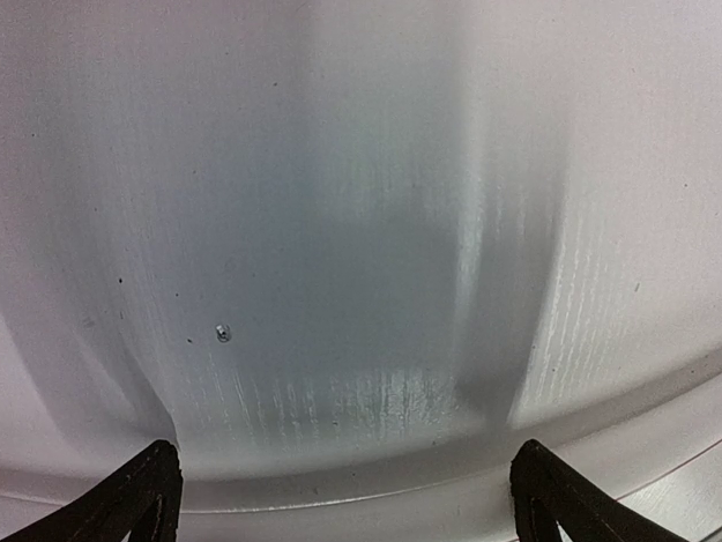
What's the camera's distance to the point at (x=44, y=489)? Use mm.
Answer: 108 mm
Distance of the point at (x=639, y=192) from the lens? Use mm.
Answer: 81 mm
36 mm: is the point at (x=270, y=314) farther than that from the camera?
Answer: yes
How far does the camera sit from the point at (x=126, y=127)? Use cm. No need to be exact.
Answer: 7 cm
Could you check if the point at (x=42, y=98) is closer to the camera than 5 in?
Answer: yes
